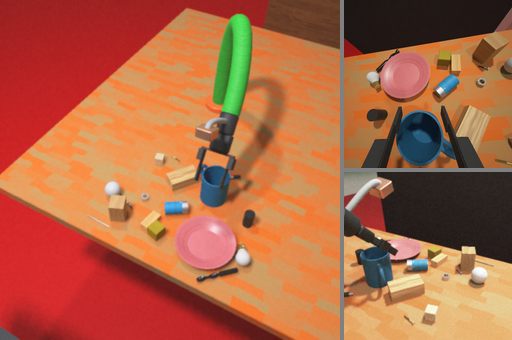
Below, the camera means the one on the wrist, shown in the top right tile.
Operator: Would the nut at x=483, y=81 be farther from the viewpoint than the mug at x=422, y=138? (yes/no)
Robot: yes
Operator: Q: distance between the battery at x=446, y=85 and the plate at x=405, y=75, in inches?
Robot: Roughly 5.1 in in a straight line.
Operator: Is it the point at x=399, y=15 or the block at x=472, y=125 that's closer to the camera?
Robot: Looks like the block at x=472, y=125.
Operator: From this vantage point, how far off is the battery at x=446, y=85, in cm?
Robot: The depth is 20.8 cm.
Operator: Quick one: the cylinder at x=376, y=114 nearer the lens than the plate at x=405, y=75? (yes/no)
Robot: yes
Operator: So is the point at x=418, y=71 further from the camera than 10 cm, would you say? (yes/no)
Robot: yes
